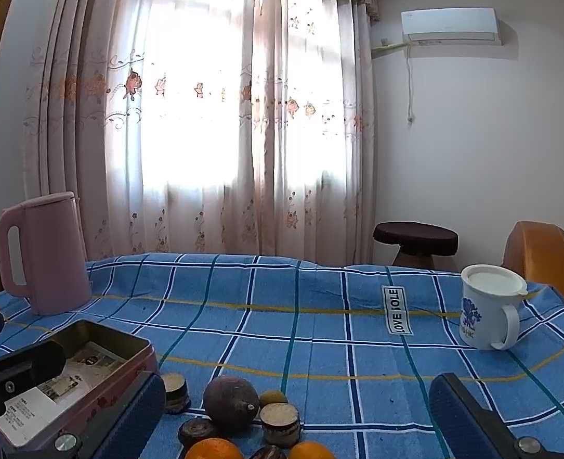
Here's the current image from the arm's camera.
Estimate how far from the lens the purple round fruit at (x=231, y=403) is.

approx. 23.4 centimeters

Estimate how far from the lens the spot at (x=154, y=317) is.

approx. 47.4 centimeters

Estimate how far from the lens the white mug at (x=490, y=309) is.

approx. 33.5 centimeters

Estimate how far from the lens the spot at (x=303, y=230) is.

approx. 198.7 centimeters

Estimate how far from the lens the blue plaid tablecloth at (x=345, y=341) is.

approx. 39.9 centimeters

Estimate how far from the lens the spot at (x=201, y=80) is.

approx. 133.8 centimeters

